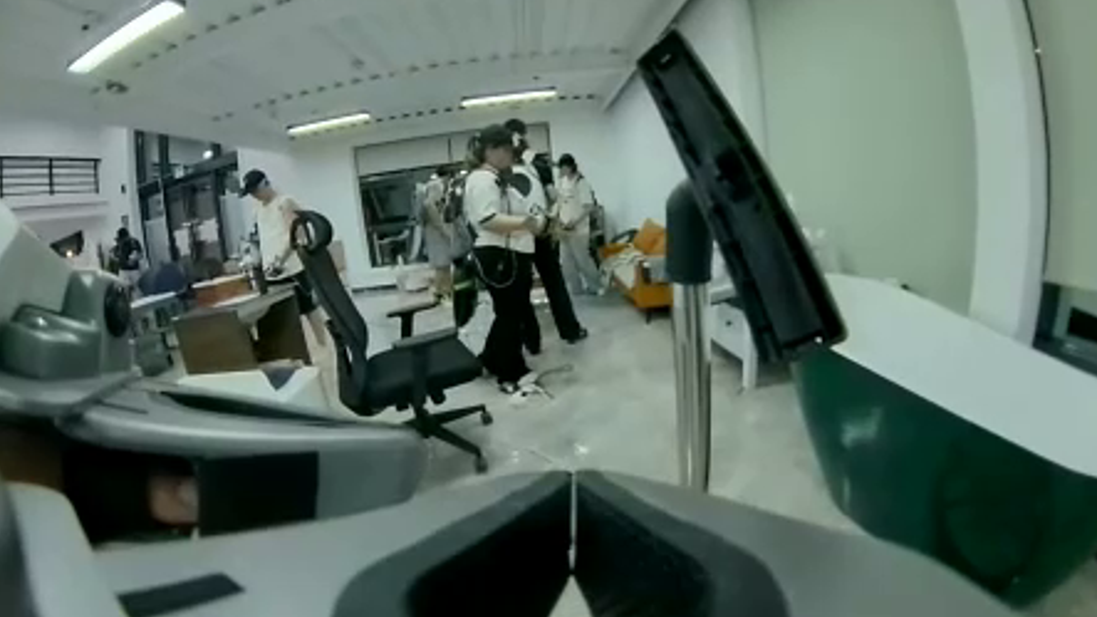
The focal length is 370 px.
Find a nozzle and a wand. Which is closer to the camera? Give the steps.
Nozzle: pixel (741, 211), depth ~ 21.8 cm
Wand: pixel (687, 375), depth ~ 30.4 cm
Comparison: 21.8 < 30.4
Answer: nozzle
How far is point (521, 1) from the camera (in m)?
2.772
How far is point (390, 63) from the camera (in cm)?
342.7
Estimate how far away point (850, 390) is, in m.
0.879
